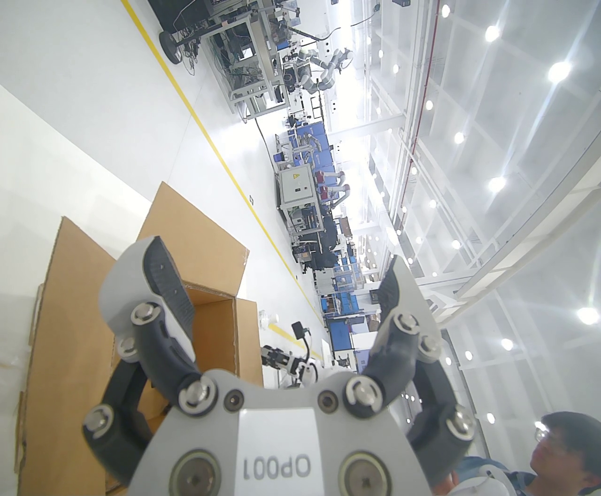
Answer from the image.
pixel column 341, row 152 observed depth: 714.3 cm.
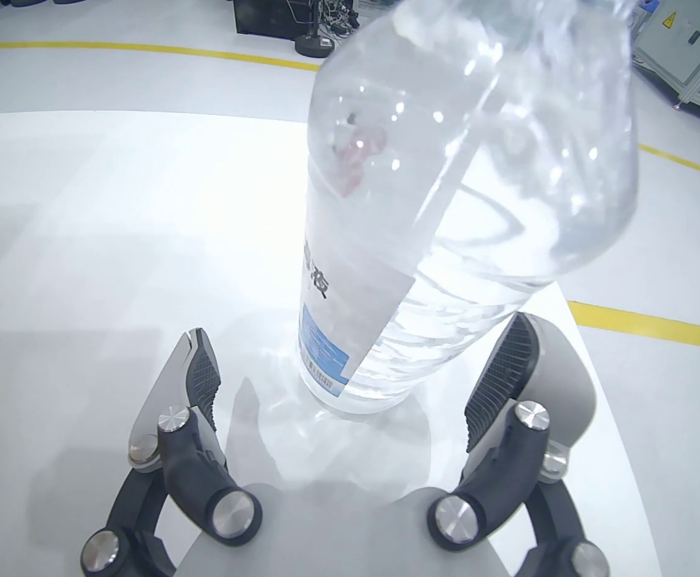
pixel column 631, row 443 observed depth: 77.5 cm.
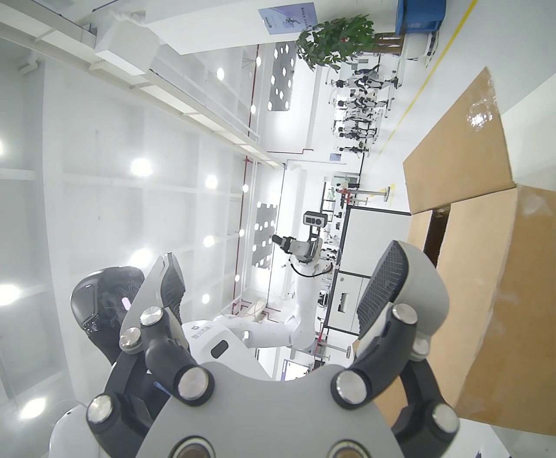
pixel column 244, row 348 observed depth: 54.3 cm.
